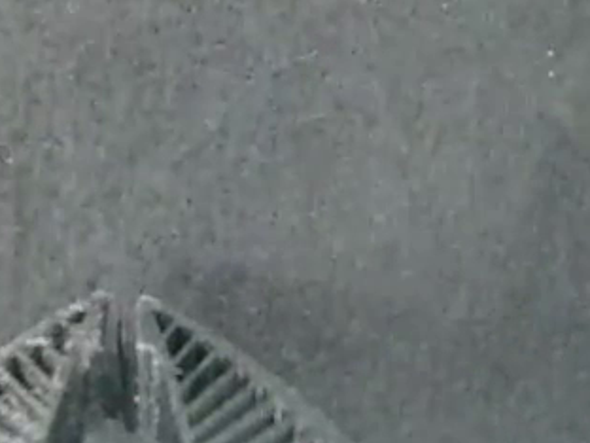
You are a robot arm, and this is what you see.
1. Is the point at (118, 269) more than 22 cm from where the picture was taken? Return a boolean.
false
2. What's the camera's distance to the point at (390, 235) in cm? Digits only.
15.1
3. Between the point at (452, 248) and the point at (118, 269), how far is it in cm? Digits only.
5.7
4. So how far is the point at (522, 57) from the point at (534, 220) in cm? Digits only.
2.8
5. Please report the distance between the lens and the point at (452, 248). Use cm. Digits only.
15.3
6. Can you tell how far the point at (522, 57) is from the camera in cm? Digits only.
15.6
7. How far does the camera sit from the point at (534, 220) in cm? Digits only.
15.5
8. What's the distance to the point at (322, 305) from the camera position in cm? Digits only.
14.8
